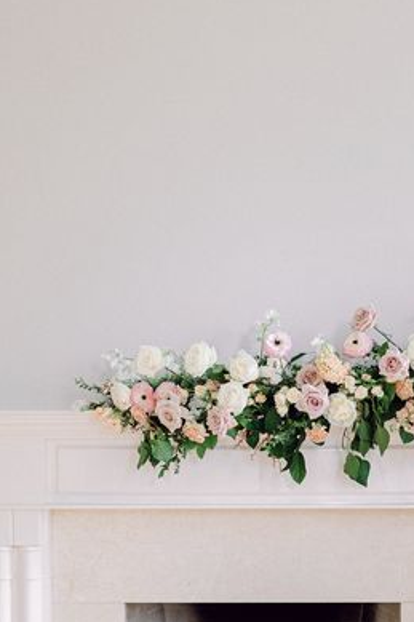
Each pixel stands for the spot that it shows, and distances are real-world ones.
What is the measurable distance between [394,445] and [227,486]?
1.73 ft

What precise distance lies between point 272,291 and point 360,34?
852mm

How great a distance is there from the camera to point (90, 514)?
14.6ft

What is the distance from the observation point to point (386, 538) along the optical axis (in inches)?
173

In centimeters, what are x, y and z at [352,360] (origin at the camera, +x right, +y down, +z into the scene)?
(44, 15, 428)

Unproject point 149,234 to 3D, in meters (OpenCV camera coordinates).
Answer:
(-0.18, -0.24, 4.45)

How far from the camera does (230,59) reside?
14.6ft

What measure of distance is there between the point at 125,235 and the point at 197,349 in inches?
18.8

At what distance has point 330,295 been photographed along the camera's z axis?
442 centimetres

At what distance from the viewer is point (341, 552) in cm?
441

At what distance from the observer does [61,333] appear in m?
4.46

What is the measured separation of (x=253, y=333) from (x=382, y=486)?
621 mm

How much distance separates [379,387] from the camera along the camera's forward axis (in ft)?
13.6

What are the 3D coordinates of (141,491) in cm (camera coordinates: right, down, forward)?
(-20, 56, 437)

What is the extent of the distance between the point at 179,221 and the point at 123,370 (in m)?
0.51

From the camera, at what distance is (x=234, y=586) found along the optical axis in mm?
4435

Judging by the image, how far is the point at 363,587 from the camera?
14.5ft

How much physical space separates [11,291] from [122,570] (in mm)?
942
